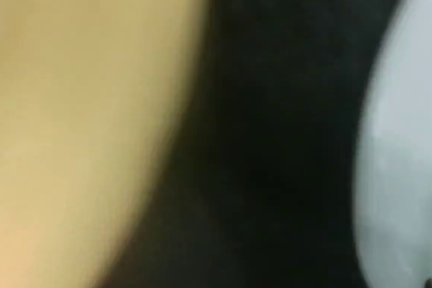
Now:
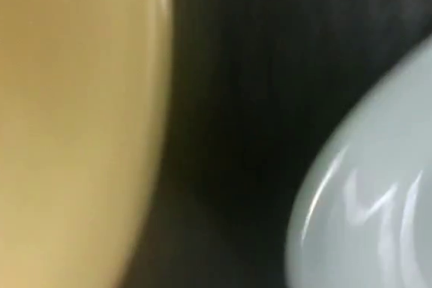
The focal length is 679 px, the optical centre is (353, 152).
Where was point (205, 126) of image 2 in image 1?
[240, 19]
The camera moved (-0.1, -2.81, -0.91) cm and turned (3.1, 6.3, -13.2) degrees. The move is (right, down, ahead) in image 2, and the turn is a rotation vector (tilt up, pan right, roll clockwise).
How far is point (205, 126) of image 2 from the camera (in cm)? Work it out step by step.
Match in image 1: (240, 19)
Lens distortion: small
With the camera's turn undone = (240, 19) rotated by (-3.1, -6.3, 13.2) degrees = (194, 23)
Parallax in y = 23 − 126 = -103 px
Pixels from centre = 23 − 152 = -129 px
Depth = (focal length × move down − pixels from centre × move ahead) / parallax = (679 × (-2.81) − (-129) × (-0.91)) / (-103) = (-1907.99 − 117.39) / (-103) = -2025.38 / (-103) = 19.7 cm
